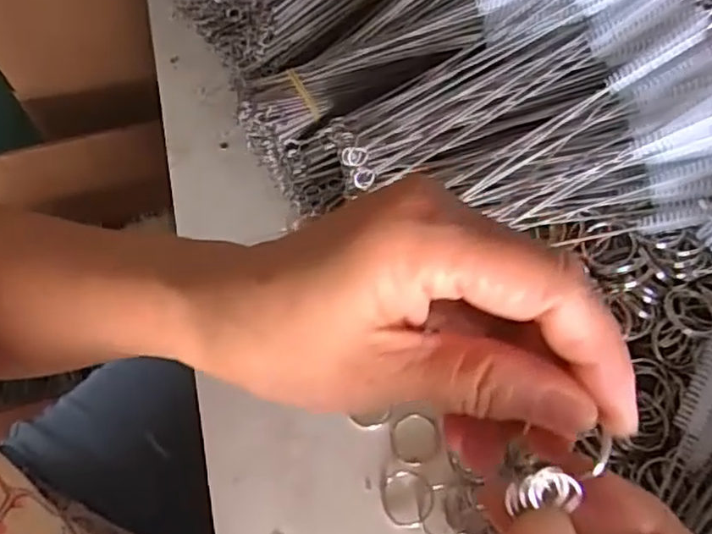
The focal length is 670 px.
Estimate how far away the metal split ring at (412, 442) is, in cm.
33.0
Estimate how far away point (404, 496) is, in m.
0.31
